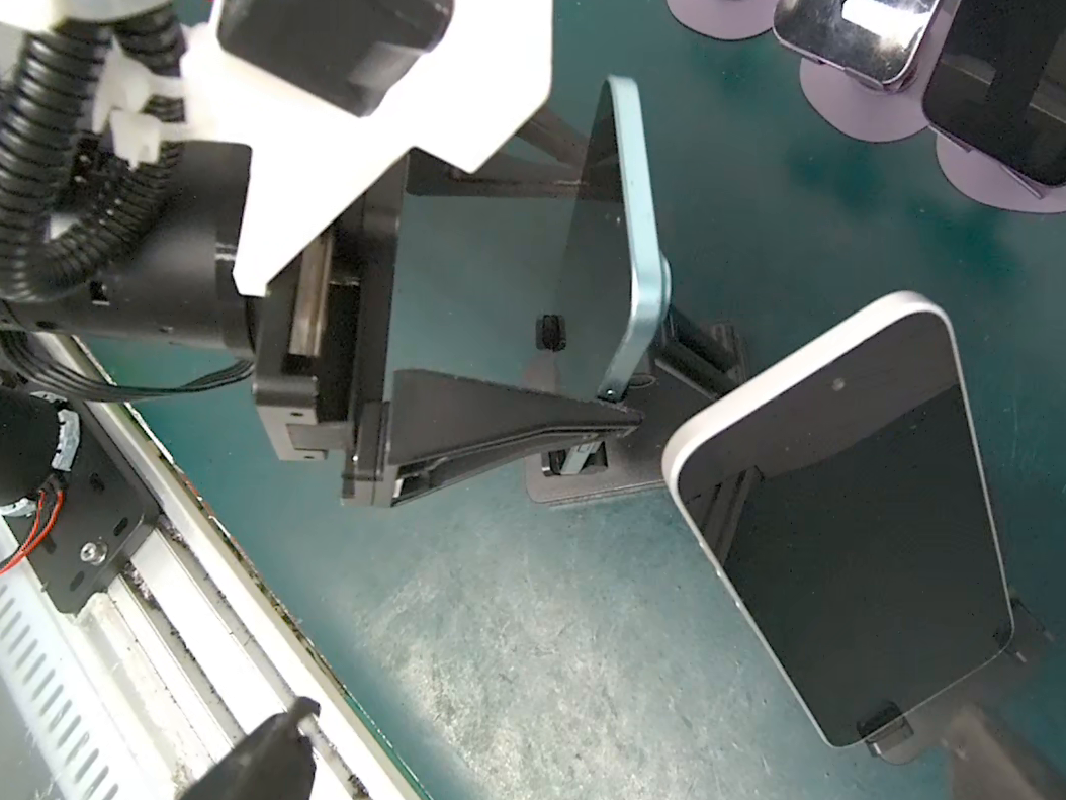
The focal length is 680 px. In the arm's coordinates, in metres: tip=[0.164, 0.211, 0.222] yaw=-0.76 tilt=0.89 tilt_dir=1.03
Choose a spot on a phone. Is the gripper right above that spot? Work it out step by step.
Phone: at (827, 480)
Where the gripper would land: (757, 693)
Gap right in the picture: about 0.034 m
Gap up in the picture: about 0.049 m
Picture right, in the arm's axes = (cos(yaw), sin(yaw)) = (cos(-0.76), sin(-0.76)) = (0.725, -0.689)
Picture up, in the arm's axes = (-sin(yaw), cos(yaw)) = (0.689, 0.725)
Move = gap right * picture right + gap up * picture up = 0.034 * (0.725, -0.689) + 0.049 * (0.689, 0.725) = (0.058, 0.012) m
New position = tip + move = (0.164, 0.211) + (0.058, 0.012) = (0.222, 0.223) m
Distance to move = sqrt(0.058^2 + 0.012^2) = 0.059 m
Lined up (within 0.02 m)? 0.059 >= 0.02, so no
